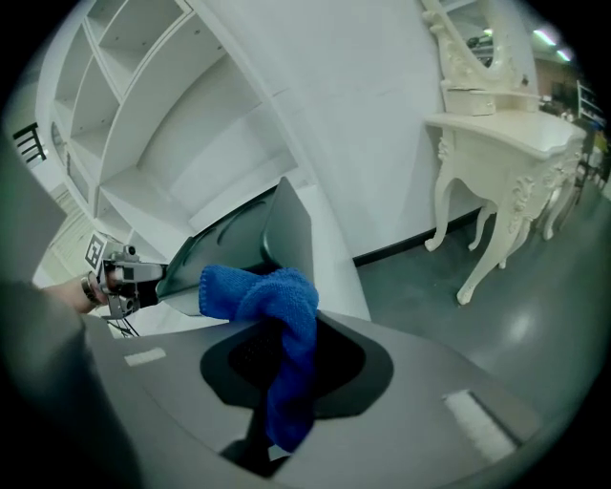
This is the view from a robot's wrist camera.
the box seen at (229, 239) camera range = 0.161 m.
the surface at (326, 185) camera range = 0.601 m.
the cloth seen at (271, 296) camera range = 0.085 m.
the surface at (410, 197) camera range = 0.612 m.
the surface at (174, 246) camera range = 0.568 m.
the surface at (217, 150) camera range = 0.472 m.
